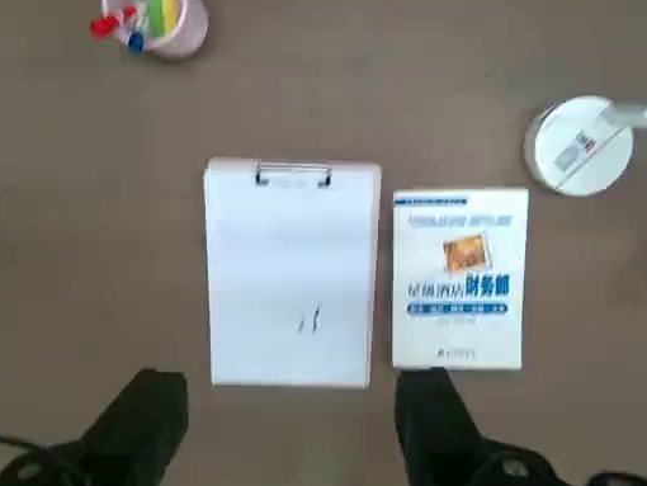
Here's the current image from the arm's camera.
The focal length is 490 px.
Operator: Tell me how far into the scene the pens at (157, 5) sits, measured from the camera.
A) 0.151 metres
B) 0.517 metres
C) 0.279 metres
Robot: B) 0.517 metres
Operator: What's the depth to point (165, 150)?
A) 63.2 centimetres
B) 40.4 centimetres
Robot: A) 63.2 centimetres
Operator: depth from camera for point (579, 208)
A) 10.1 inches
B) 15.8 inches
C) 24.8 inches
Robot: C) 24.8 inches
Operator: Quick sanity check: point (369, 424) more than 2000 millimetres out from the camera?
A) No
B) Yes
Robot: A) No
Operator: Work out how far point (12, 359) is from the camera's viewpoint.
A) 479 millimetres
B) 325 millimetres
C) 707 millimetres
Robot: C) 707 millimetres
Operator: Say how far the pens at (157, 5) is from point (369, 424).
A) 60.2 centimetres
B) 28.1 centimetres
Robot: A) 60.2 centimetres
